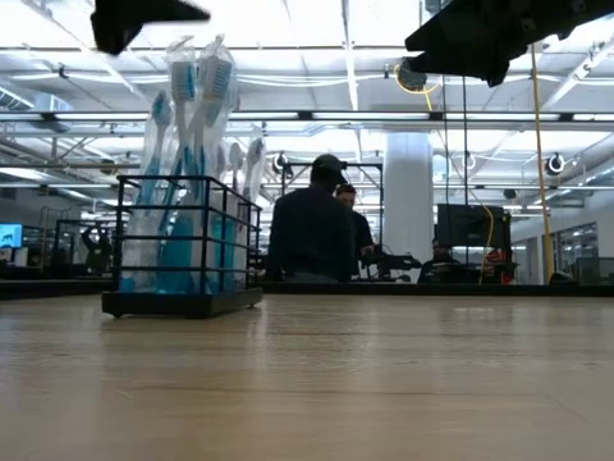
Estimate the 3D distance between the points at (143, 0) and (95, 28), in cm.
5.3
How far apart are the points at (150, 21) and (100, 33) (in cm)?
5.1
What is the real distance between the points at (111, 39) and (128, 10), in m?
0.038
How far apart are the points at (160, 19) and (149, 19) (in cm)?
0.9
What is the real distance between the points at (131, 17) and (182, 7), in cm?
4.3
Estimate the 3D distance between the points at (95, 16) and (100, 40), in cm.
2.2
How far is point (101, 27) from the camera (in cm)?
36.9
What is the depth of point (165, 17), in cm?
36.5
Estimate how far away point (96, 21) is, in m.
0.365
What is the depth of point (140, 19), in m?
0.364
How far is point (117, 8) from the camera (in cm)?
35.2
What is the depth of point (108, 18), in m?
0.372
